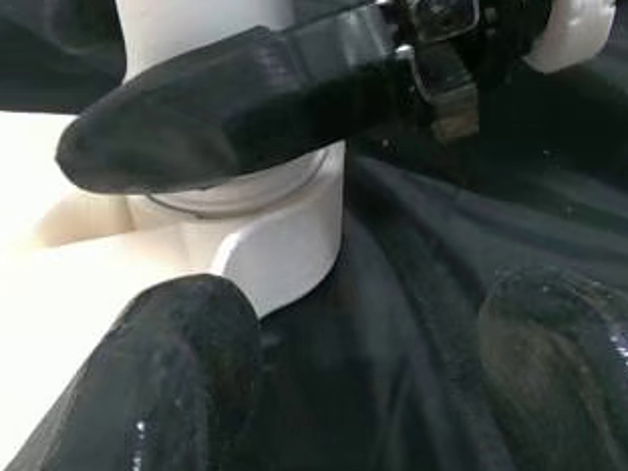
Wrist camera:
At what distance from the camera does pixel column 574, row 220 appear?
About 200 millimetres
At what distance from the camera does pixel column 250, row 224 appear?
About 170 millimetres
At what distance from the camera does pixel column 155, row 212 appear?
About 178 millimetres
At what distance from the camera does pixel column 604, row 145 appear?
About 214 millimetres
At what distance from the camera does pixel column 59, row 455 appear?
About 62 millimetres
